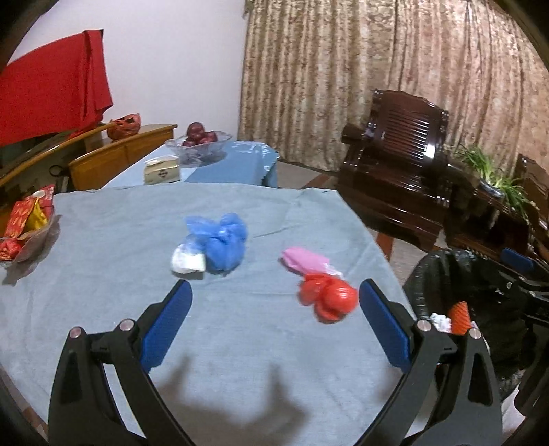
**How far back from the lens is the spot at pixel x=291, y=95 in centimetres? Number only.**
196.1

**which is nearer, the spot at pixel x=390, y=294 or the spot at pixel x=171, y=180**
spot at pixel x=390, y=294

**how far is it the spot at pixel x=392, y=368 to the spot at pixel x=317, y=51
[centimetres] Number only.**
242.3

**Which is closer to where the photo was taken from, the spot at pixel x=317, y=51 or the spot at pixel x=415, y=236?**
spot at pixel x=415, y=236

